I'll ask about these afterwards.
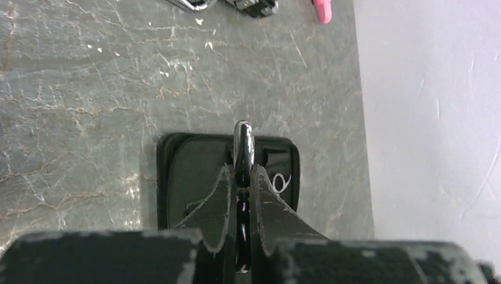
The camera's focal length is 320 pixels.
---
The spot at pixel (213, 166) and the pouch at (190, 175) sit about 28mm from each other.
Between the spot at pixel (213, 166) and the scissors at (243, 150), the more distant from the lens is the spot at pixel (213, 166).
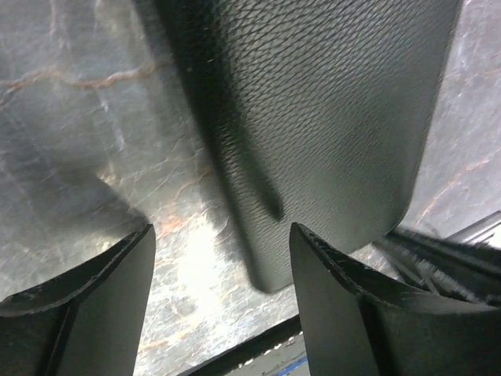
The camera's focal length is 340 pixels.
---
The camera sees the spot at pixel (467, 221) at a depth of 482mm.
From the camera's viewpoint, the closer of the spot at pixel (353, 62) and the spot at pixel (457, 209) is the spot at pixel (353, 62).
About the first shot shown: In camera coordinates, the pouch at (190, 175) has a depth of 266mm.
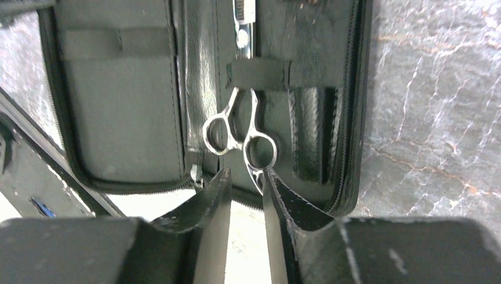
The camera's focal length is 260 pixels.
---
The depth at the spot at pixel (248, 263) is 198mm.
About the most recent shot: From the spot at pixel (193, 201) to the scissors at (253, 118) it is 74mm.
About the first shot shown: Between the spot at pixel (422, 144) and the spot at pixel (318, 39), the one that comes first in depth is the spot at pixel (318, 39).
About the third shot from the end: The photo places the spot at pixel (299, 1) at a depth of 521mm.
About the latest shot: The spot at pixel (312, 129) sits 142mm from the camera.
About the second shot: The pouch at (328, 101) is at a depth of 141mm.
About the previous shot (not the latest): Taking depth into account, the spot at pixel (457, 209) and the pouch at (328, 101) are 357mm apart.
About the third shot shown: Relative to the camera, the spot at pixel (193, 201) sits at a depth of 93mm.
